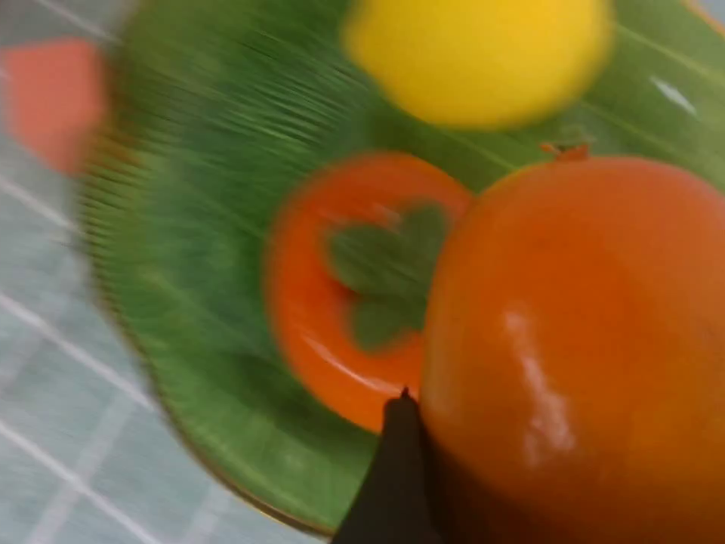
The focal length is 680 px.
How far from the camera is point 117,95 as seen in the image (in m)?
0.261

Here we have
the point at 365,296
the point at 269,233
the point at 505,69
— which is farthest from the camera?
the point at 269,233

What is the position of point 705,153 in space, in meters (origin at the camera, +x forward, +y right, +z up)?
(0.252, 0.123, 0.042)

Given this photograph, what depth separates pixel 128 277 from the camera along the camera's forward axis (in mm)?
251

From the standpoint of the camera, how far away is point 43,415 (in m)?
0.264

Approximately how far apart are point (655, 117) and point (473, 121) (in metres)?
0.068

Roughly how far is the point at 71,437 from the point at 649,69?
259 millimetres

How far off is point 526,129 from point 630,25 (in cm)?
5.3

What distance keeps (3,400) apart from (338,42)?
20.1 cm

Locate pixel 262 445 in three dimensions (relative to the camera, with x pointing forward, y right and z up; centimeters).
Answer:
(23.7, -3.5, -6.0)

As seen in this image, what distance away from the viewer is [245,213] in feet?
0.923

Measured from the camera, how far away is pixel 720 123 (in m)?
0.247

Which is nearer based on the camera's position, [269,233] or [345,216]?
[345,216]

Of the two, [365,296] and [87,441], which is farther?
[87,441]

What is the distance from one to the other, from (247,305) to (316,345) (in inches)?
2.48

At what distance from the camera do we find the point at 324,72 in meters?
0.296

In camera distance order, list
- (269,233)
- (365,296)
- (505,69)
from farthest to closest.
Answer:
(269,233)
(505,69)
(365,296)

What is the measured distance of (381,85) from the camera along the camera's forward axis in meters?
0.293

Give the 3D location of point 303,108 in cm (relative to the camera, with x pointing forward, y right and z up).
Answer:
(29.3, -2.5, 7.0)

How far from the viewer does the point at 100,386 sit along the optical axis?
266mm

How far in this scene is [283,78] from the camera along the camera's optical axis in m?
0.295

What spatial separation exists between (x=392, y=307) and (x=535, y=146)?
11.5cm
